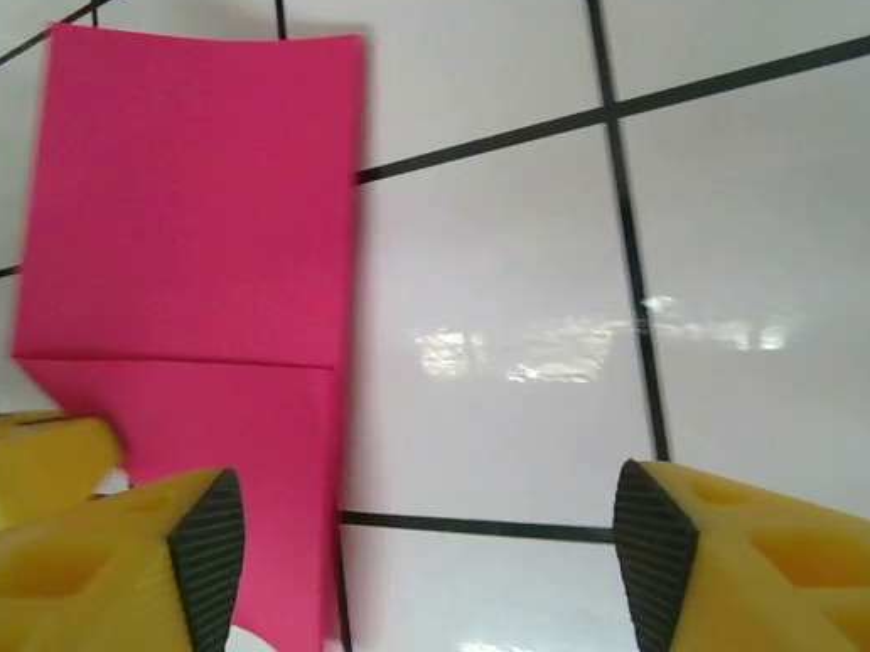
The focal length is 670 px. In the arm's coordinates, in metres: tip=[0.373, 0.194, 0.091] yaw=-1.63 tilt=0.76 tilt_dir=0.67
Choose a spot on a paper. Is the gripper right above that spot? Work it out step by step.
Paper: at (187, 214)
Going straight down, the gripper lands at: (605, 417)
Gap right in the image ≈ -0.121 m
Gap up in the image ≈ 0.057 m
Image right, in the arm's axes = (cos(yaw), sin(yaw)) = (cos(-1.63), sin(-1.63)) = (-0.059, -0.998)
Image up, in the arm's axes = (-sin(yaw), cos(yaw)) = (0.998, -0.059)
Move = gap right · image right + gap up · image up = -0.121 · (-0.059, -0.998) + 0.057 · (0.998, -0.059) = (0.064, 0.117) m
New position = tip + move = (0.373, 0.194) + (0.064, 0.117) = (0.437, 0.311) m
Length of the move = √(0.064² + 0.117²) = 0.133 m
Lined up (within 0.02 m)? 0.133 ≥ 0.02, so no
